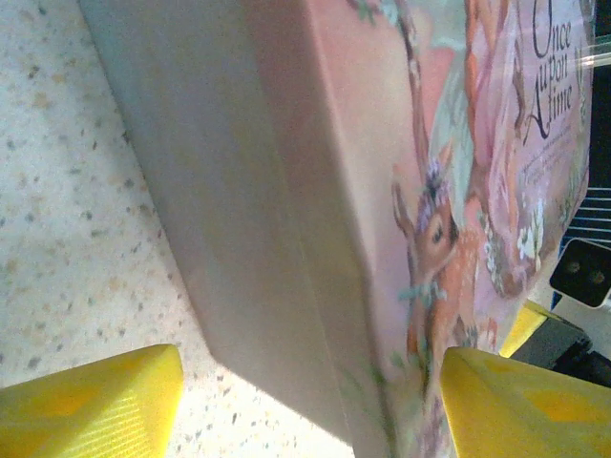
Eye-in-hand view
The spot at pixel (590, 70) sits 214 millimetres from the camera.
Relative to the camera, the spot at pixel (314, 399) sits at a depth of 100 millimetres.
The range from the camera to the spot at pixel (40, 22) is 99 millimetres.
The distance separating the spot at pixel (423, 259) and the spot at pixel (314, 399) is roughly 49 millimetres.
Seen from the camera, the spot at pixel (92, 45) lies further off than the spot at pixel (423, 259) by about 25 millimetres.
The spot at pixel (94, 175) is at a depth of 112 millimetres.
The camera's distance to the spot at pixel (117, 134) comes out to 115 millimetres.
